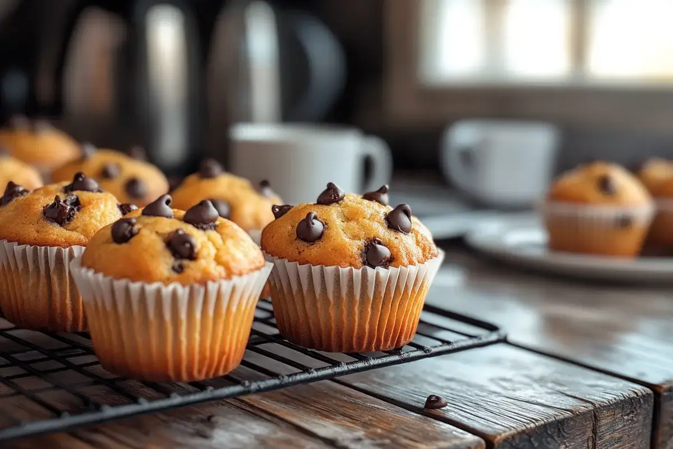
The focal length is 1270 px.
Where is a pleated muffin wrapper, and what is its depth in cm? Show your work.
Pixel: (169, 324)
Endpoints: (88, 321), (252, 325)
Size in the image = √((252 - 88)² + (325 - 321)²) = 164 px
Real size ≈ 6.2 cm
Depth = focal length × real size / size in the image = 1270 × 6.2 / 164 = 48.0 cm
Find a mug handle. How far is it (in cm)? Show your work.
Pixel: (378, 161)
Endpoints: (376, 136), (379, 186)
Size in the image = √((379 - 376)² + (186 - 136)²) = 50 px
Real size ≈ 3.5 cm
Depth = focal length × real size / size in the image = 1270 × 3.5 / 50 = 88.9 cm
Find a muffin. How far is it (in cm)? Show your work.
Pixel: (171, 293)
Endpoints: (90, 325), (262, 255)
Size in the image = √((262 - 90)² + (325 - 255)²) = 186 px
Real size ≈ 7.1 cm
Depth = focal length × real size / size in the image = 1270 × 7.1 / 186 = 48.5 cm
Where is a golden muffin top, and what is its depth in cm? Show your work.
Pixel: (174, 246)
Endpoints: (87, 247), (258, 247)
Size in the image = 258 - 87 = 171 px
Real size ≈ 6.5 cm
Depth = focal length × real size / size in the image = 1270 × 6.5 / 171 = 48.3 cm
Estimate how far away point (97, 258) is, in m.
0.486
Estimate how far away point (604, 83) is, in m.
1.056
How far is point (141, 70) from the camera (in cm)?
101.0
